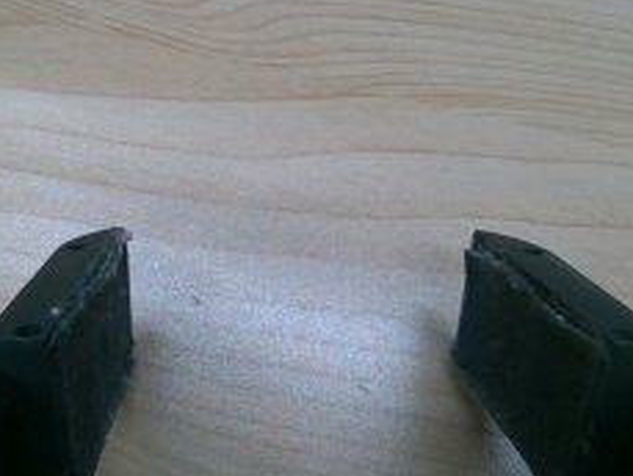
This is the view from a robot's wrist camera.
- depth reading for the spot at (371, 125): 13.5 cm.
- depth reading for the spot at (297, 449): 9.8 cm.
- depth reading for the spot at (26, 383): 5.8 cm.
